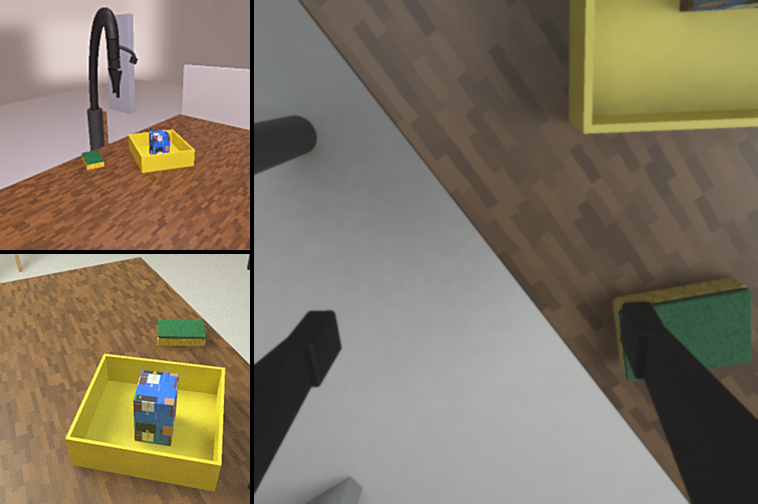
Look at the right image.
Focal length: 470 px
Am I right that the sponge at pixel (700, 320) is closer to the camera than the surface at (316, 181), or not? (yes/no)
Yes
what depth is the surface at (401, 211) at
Close to 117.3 cm.
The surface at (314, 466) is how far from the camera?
I'd estimate 145.2 cm.
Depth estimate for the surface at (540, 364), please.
133.5 cm, roughly.
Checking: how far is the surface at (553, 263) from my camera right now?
Around 34.3 cm.
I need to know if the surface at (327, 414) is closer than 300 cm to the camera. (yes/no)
Yes
